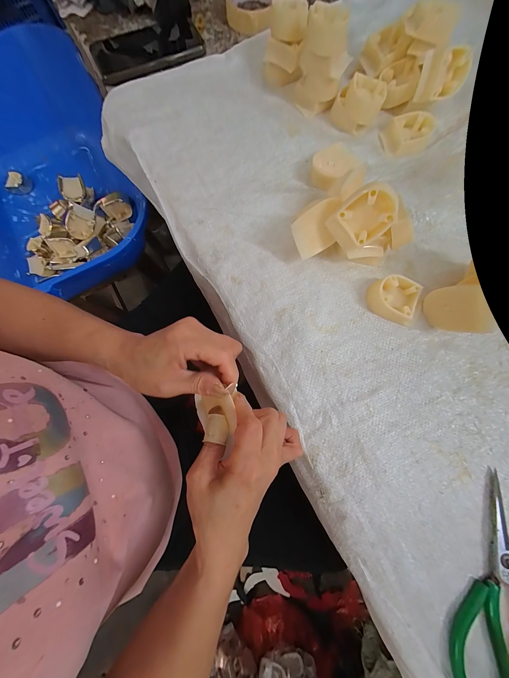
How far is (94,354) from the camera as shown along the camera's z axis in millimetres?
206

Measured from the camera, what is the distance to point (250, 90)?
34.7 cm

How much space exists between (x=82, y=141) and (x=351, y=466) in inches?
37.23

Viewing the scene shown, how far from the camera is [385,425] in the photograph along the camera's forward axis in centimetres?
24.9

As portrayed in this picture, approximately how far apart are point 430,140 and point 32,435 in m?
0.561

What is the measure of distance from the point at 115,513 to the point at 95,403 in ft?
0.334

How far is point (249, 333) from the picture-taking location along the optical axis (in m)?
0.273

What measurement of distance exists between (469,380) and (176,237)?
1.301 feet

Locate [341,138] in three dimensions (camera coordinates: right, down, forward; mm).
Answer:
(121, -279, 321)

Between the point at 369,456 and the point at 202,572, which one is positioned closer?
the point at 202,572

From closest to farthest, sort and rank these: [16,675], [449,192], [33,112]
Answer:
[16,675] → [449,192] → [33,112]

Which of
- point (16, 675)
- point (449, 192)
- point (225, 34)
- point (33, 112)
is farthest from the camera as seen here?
point (33, 112)

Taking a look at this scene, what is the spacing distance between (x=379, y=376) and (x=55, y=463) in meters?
0.307

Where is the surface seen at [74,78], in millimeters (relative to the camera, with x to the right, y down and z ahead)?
(-407, -591, 521)

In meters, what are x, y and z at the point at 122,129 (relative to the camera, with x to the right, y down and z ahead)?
(-0.182, -0.290, 0.318)

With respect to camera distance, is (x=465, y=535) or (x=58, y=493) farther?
(x=465, y=535)

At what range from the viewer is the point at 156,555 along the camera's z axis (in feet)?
0.962

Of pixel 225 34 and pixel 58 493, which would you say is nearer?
pixel 58 493

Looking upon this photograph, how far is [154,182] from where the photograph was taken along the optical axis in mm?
315

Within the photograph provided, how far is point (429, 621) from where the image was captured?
21.1 centimetres

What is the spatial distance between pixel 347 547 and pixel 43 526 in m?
0.262

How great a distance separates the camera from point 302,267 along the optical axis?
0.288 metres

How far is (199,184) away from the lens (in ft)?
1.015
